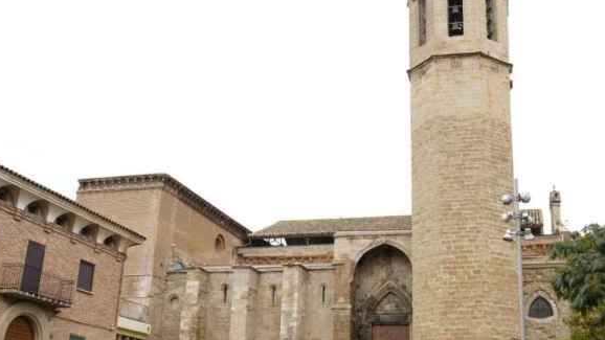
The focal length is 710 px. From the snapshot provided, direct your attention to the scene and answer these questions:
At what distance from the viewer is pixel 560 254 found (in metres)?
11.7

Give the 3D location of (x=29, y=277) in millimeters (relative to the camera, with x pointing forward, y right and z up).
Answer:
(22601, -8294, -3317)

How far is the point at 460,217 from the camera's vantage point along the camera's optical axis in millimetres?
27789

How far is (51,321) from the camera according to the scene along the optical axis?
23594 mm

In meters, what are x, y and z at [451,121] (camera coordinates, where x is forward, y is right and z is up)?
(29.07, 6.20, 2.00)

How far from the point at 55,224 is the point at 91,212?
1503mm

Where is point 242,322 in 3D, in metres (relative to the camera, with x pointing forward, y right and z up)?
(33.87, -2.81, -7.24)

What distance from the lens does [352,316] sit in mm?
33430

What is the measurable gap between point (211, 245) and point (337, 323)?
1357 centimetres

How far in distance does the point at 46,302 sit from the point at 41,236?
83.3 inches

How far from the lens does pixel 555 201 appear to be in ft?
140

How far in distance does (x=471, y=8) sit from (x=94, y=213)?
17.5 m

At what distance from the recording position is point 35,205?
77.8 ft

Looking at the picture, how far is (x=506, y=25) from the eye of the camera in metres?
31.3

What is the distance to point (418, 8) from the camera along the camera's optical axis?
1270 inches

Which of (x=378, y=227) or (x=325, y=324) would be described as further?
(x=378, y=227)

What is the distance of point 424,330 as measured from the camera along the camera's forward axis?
27492mm

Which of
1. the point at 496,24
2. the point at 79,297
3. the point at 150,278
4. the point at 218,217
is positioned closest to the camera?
the point at 79,297

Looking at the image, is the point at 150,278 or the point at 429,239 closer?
the point at 429,239

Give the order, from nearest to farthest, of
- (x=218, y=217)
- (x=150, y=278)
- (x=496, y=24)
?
(x=496, y=24)
(x=150, y=278)
(x=218, y=217)

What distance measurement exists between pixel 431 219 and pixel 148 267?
16.0 metres

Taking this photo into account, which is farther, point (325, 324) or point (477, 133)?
point (325, 324)

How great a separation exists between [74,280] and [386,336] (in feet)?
49.8
